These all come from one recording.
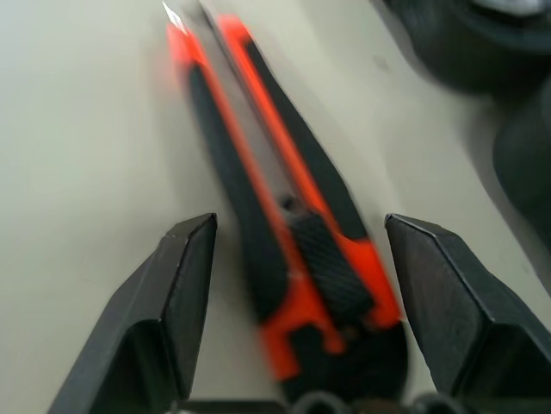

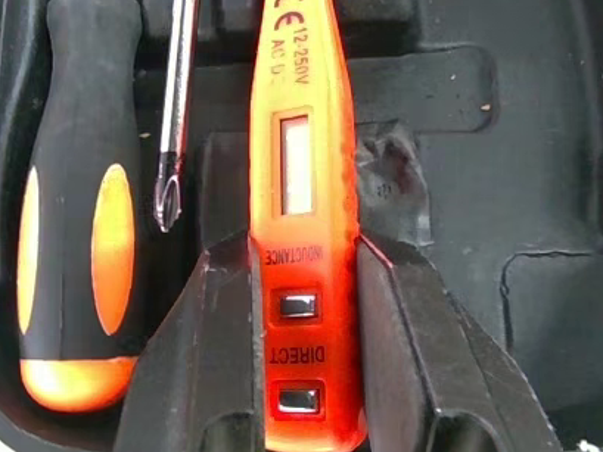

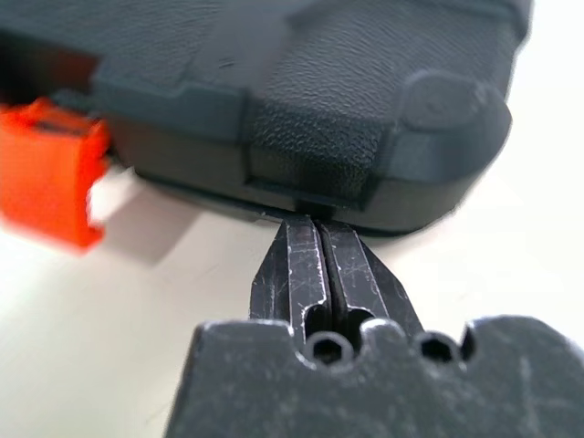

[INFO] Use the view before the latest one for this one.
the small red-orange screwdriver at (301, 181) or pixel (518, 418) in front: pixel (518, 418)
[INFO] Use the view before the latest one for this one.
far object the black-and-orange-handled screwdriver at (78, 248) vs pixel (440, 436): black-and-orange-handled screwdriver at (78, 248)
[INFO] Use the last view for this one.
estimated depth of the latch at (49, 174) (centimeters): 9.3
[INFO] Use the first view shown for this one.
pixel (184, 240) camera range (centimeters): 7.7
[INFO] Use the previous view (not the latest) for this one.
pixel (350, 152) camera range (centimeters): 9.9
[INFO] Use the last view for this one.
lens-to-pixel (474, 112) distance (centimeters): 8.1
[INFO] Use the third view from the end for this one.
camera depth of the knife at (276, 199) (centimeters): 9.2
